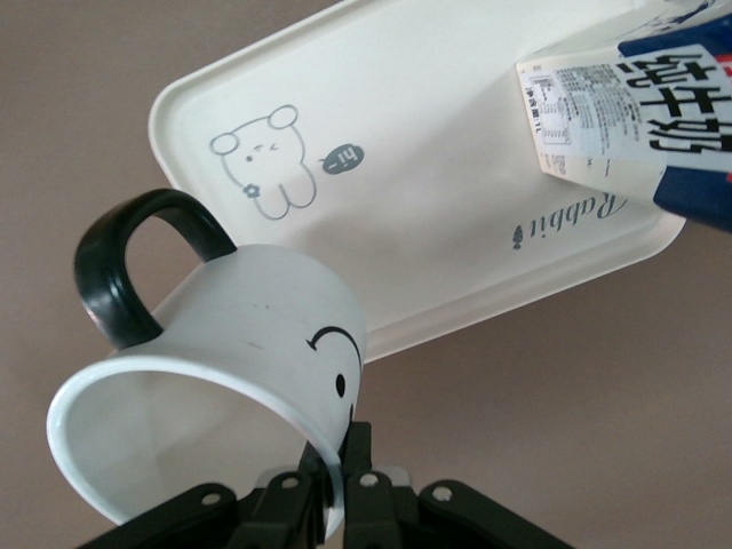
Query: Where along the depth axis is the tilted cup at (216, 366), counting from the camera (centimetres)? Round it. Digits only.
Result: 12
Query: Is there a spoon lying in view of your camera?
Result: No, there is no spoon in view.
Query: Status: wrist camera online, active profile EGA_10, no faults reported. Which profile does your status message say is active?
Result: EGA_10
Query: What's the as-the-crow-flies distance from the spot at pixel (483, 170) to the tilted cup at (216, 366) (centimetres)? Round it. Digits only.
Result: 23
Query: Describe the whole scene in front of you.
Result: My black gripper is holding the rim of a white mug with a black handle and a face drawn on its side. Behind it, a white tray with a cartoon animal and the word "Rabbit" rests on a plain brownish surface. A white and blue carton with large dark Chinese characters is at the upper right, over the tray.
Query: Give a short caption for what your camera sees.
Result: Gripper holding a smiley mug
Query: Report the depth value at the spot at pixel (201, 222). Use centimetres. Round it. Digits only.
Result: 16
